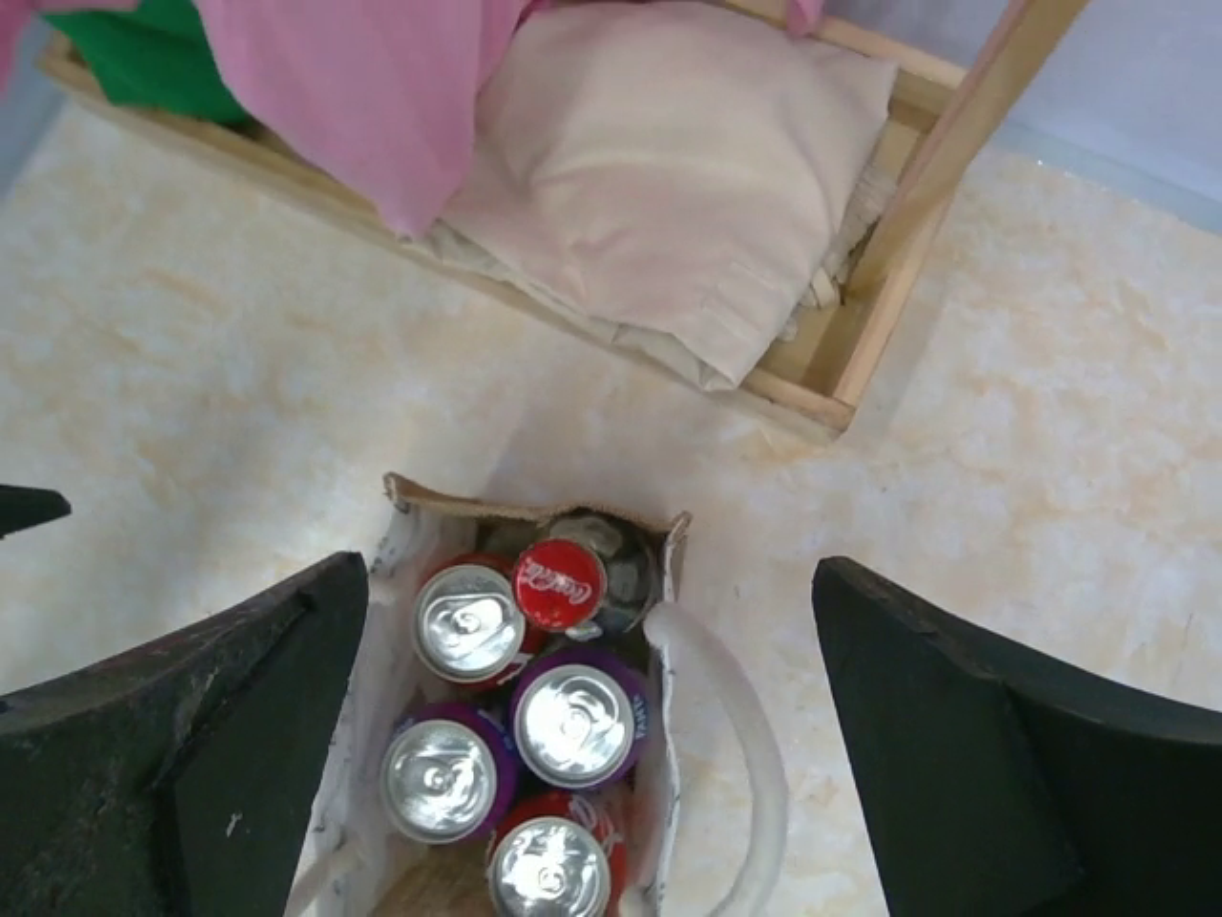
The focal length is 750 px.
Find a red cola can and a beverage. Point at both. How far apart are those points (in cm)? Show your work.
Red cola can: at (472, 635), depth ~ 34.6 cm
Beverage: at (451, 765), depth ~ 33.8 cm
Offset across the image ~ 5.8 cm
Depth offset = 34.6 - 33.8 = 0.8 cm
Straight-line distance = sqrt(offset across the image**2 + depth offset**2) = sqrt(5.8**2 + 0.8**2) = 5.9 cm
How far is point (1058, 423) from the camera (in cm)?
46.0
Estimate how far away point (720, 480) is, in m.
0.47
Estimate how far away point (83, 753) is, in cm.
6.9
